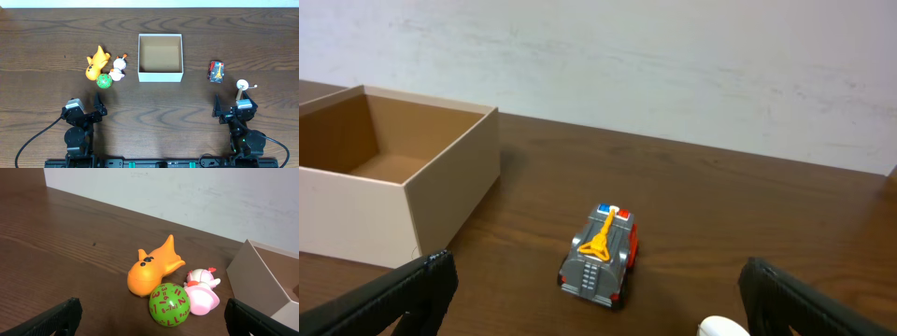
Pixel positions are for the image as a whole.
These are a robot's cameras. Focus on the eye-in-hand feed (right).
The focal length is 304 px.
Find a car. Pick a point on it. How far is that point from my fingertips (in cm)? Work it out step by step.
Where the fingertips would meet: pixel (594, 278), depth ≈ 9.5 cm
Car: pixel (600, 254), depth ≈ 23.6 cm
Forward = object depth − fingertip depth = 23.6 − 9.5 = 14.1 cm
Right of the fingertips ≈ 0.4 cm
Down from the fingertips ≈ 3.3 cm
Total distance = √(forward² + right² + down²) = √(14.1² + 0.4² + 3.3²) = 14.5 cm
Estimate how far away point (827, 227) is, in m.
0.422
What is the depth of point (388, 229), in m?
0.253
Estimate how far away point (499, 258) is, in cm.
30.6
